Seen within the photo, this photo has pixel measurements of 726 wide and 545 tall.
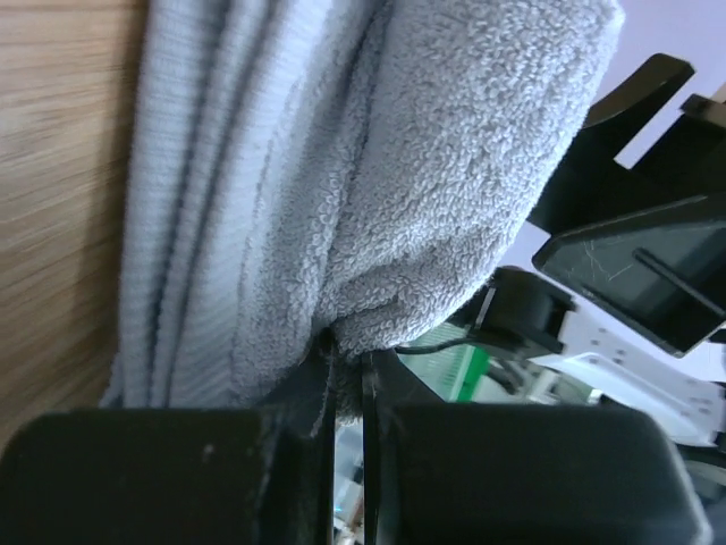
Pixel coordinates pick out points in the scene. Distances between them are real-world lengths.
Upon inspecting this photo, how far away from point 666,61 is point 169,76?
240mm

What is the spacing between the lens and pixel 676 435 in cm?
44.9

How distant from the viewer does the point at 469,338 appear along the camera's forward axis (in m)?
0.470

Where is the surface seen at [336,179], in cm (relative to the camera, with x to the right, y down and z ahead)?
(-0.6, -2.2, 10.2)

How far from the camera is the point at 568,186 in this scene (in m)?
0.234

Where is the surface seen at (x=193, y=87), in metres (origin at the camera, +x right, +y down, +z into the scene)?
(-0.028, -0.031, 0.073)

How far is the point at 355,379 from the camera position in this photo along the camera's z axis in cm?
9.4

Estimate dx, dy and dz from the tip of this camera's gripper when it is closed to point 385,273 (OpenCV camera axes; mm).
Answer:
(9, -19, -38)

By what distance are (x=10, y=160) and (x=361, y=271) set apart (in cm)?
7.0

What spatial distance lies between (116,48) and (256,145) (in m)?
0.027

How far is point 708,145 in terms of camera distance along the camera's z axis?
199 mm

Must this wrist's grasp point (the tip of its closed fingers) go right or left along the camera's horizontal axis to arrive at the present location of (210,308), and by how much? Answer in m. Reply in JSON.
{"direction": "left", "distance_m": 0.028}

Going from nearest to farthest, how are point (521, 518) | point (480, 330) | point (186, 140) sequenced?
point (521, 518) → point (186, 140) → point (480, 330)

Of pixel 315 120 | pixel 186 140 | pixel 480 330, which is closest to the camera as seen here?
pixel 186 140

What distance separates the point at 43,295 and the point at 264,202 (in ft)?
0.141

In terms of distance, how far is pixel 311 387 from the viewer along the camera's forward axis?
0.293 feet

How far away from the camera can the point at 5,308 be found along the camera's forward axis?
6.2 centimetres

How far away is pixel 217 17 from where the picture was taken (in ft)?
0.233

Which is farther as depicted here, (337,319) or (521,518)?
(337,319)

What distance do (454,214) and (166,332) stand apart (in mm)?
67

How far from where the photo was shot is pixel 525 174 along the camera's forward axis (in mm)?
99

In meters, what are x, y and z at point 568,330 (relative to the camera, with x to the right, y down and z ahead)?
(0.208, 0.057, 0.450)

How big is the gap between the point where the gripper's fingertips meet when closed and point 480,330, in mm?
337

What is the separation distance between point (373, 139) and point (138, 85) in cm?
4.9

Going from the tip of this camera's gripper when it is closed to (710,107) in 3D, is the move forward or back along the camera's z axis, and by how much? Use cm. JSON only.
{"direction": "forward", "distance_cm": 5.7}

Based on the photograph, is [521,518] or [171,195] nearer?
[521,518]

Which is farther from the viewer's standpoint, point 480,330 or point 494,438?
point 480,330
